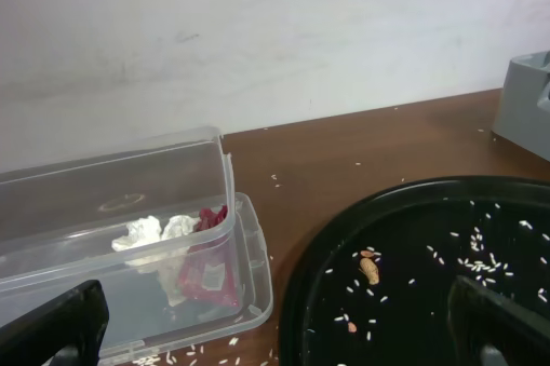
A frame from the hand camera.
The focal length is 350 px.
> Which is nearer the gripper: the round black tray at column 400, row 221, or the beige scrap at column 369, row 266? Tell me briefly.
It would be the beige scrap.
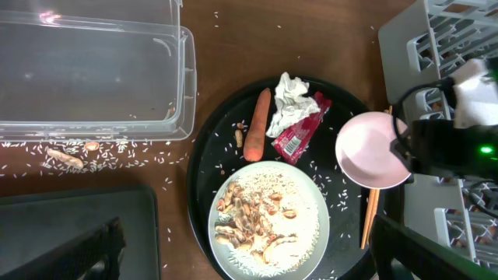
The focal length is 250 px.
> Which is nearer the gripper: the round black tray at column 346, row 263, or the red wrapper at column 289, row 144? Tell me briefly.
It would be the red wrapper.
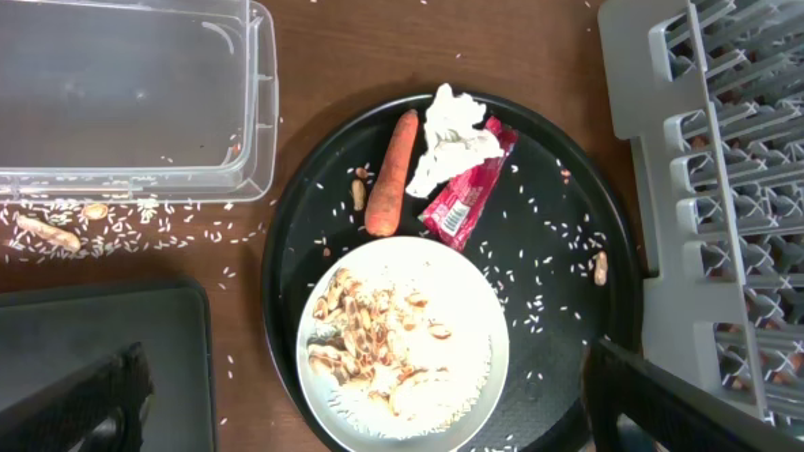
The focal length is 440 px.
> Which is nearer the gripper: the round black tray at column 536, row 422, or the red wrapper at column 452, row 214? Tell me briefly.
It would be the red wrapper.
